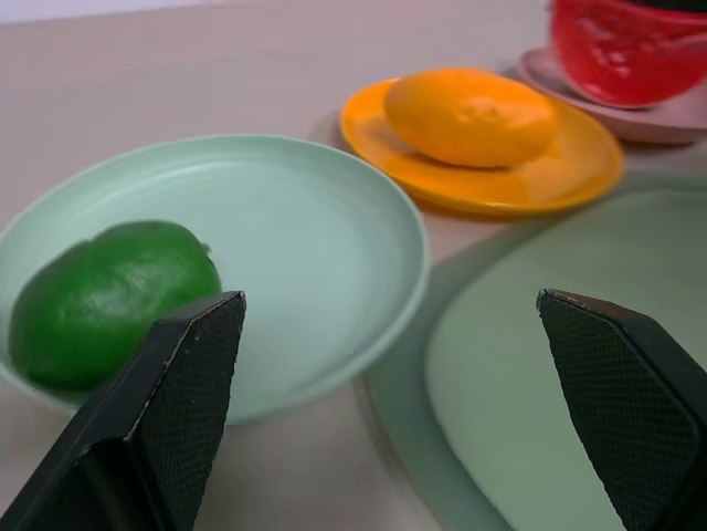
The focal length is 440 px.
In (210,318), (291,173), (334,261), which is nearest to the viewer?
(210,318)

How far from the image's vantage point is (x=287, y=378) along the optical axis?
169 mm

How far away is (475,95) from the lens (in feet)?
0.85

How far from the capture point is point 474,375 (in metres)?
0.17

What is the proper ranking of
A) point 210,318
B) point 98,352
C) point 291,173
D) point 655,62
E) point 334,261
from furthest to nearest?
point 655,62 > point 291,173 > point 334,261 > point 98,352 > point 210,318

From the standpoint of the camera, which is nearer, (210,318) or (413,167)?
(210,318)

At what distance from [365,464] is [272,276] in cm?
10.0

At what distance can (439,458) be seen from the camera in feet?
0.49

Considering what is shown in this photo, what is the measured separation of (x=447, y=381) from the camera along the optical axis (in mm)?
171

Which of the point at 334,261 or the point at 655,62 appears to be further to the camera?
the point at 655,62

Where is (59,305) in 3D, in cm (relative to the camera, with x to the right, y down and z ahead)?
(-9.3, 1.2, 13.5)

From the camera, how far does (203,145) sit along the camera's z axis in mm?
271

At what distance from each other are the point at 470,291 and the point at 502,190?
96mm

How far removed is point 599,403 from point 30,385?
6.31 inches

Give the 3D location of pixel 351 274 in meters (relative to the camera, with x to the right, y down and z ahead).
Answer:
(-0.001, 0.004, 0.211)

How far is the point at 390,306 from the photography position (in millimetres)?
192

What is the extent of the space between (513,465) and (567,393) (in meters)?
0.07

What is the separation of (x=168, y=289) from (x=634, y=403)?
135 mm

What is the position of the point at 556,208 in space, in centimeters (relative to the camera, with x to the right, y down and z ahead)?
(11.6, -3.4, 24.8)

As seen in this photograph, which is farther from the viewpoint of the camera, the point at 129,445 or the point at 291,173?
the point at 291,173

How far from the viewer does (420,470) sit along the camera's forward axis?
0.487 feet

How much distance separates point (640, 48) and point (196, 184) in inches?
15.14

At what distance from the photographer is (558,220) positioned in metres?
0.26
